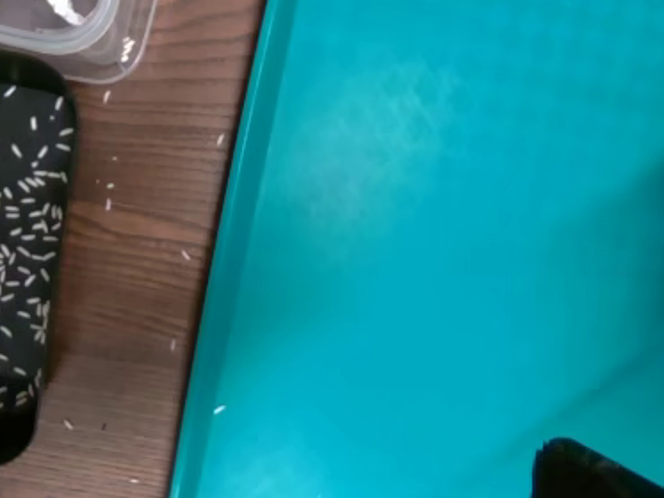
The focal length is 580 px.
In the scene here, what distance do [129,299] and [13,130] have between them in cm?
10.0

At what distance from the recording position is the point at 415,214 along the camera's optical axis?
1.018 ft

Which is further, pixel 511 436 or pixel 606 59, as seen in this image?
pixel 511 436

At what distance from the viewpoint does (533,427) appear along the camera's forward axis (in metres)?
0.343

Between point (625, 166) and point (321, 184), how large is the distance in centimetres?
16.5

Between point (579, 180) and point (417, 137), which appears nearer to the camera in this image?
point (417, 137)

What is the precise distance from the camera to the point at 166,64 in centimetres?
27.6

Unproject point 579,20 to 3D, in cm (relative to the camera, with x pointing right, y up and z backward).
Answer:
(12.5, 11.7, -31.4)

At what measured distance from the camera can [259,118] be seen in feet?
0.928

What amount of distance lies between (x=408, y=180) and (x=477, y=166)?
0.038m

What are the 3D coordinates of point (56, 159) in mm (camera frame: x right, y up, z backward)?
(-134, 44, -268)

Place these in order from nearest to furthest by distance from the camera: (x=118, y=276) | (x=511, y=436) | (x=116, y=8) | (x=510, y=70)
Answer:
(x=116, y=8) < (x=118, y=276) < (x=510, y=70) < (x=511, y=436)

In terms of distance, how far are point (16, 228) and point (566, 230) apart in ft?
0.941

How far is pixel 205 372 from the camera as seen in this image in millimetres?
295

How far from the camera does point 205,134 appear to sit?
0.933 feet

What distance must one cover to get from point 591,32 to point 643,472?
25.2cm

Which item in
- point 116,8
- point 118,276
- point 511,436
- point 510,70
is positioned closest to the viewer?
point 116,8

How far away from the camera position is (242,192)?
28.6 cm

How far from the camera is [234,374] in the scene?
302 millimetres

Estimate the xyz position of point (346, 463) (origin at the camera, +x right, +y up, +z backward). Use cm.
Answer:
(0.7, -11.9, -32.3)

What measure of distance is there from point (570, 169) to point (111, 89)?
241 millimetres

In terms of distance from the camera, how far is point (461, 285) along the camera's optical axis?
0.321 meters

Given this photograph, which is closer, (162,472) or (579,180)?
(162,472)
